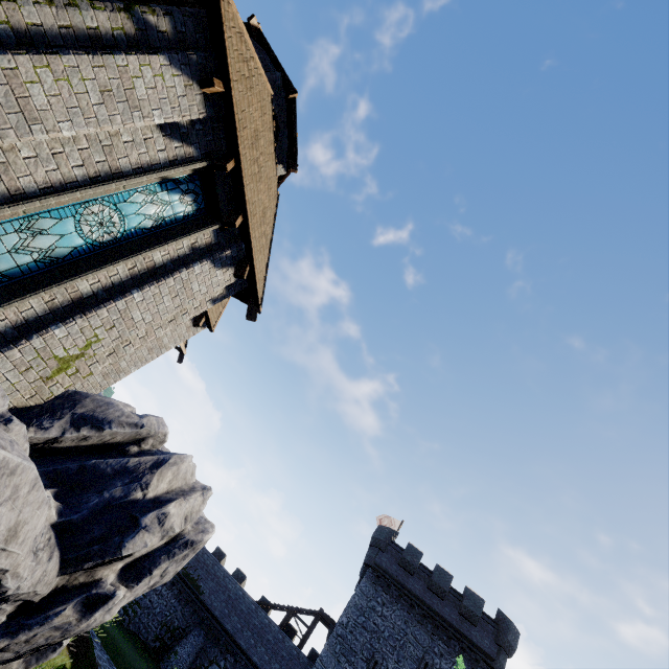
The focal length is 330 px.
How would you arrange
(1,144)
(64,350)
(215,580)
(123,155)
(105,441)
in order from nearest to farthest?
(1,144) < (123,155) < (64,350) < (105,441) < (215,580)

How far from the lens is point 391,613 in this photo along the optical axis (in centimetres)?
2508

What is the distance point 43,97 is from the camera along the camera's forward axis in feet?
15.5

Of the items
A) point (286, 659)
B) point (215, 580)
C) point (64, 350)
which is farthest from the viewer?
point (215, 580)

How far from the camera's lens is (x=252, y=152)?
821 cm

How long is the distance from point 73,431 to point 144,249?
3.99 metres

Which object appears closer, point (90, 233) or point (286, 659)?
point (90, 233)

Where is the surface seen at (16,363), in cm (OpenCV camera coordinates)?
(-554, 50, 582)

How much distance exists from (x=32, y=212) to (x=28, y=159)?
0.81 m

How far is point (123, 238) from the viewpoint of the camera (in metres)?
6.75

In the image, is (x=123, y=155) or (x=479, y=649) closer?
(x=123, y=155)

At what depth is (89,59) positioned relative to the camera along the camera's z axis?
4926 mm

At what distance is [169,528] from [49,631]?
7.58ft

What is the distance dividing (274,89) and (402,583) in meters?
32.4

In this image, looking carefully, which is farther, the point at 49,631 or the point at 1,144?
the point at 49,631

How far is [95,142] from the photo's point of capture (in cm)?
558

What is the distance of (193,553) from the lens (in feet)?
28.2

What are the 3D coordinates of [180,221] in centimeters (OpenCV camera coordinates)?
(-349, -257, 757)

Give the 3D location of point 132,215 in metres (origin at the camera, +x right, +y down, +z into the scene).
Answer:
(-4.05, -2.37, 6.70)

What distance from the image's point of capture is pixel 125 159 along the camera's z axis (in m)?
6.04

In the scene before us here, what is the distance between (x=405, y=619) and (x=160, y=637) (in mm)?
19072

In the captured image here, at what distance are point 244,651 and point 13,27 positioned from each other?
35.2m

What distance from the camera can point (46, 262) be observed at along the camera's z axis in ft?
19.3
